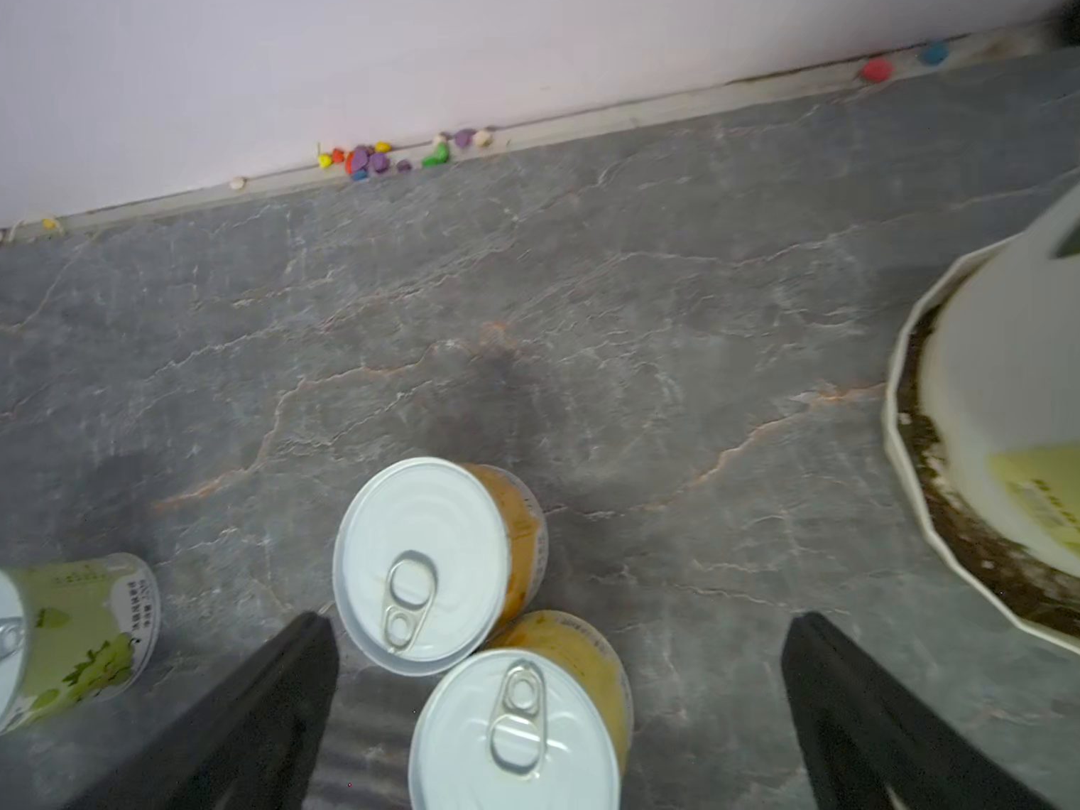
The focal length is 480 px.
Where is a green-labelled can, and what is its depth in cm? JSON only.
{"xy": [33, 639], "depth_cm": 22.5}
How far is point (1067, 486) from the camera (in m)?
0.136
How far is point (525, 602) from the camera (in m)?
0.210
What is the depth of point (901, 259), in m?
0.226
